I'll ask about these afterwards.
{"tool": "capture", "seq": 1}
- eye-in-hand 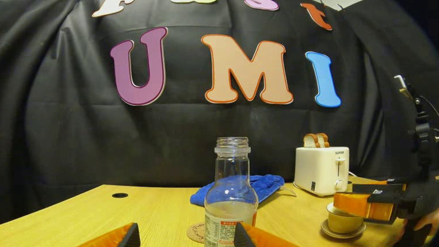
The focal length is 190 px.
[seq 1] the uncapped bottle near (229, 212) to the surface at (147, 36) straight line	70.1 centimetres
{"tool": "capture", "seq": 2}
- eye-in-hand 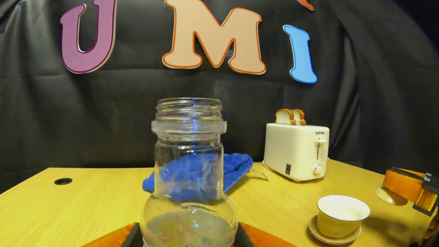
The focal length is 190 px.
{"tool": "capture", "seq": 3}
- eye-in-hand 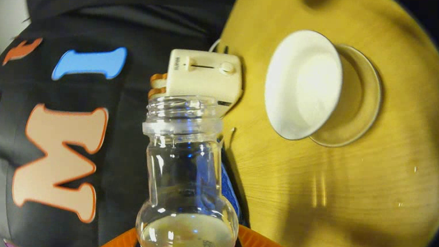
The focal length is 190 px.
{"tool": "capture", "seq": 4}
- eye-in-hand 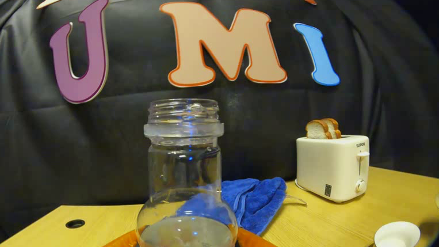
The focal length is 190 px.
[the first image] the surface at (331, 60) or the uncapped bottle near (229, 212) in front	The uncapped bottle near (229, 212)
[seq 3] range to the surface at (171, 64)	31.0 centimetres
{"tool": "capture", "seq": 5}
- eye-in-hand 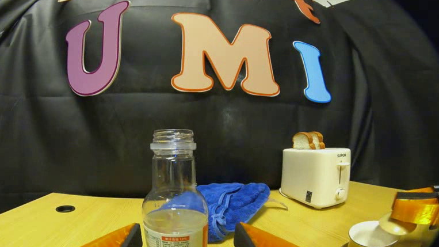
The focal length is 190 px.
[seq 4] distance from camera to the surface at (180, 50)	40.7 centimetres
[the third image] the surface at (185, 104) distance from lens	8.8 centimetres
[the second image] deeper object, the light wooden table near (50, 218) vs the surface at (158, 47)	The surface at (158, 47)
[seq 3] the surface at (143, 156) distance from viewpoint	42.0 centimetres
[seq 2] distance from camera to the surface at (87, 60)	38.3 centimetres
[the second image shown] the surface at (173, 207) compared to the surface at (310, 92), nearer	The surface at (173, 207)
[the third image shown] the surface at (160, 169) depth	8.6 centimetres
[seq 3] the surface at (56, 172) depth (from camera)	31.0 centimetres
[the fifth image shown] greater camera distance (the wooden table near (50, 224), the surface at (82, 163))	The surface at (82, 163)
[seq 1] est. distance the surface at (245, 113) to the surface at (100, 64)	57.9 centimetres
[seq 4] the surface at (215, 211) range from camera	8.8 centimetres
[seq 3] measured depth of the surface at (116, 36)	52.9 centimetres
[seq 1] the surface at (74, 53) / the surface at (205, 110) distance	59.5 centimetres
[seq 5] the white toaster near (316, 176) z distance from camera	36.5 centimetres
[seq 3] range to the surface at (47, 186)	28.5 centimetres
